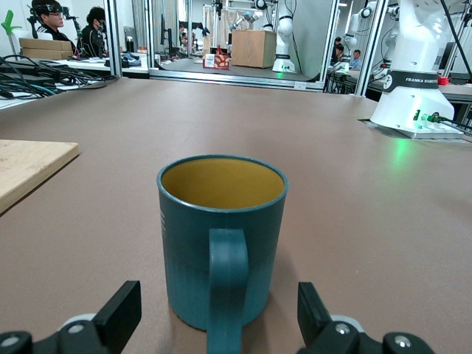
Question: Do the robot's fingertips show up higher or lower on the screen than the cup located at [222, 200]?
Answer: Lower

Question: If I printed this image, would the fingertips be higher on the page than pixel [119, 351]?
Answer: Yes

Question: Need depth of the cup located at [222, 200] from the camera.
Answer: About 21.7 cm

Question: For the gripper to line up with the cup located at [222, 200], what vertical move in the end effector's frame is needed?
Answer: Up: 4.2 cm

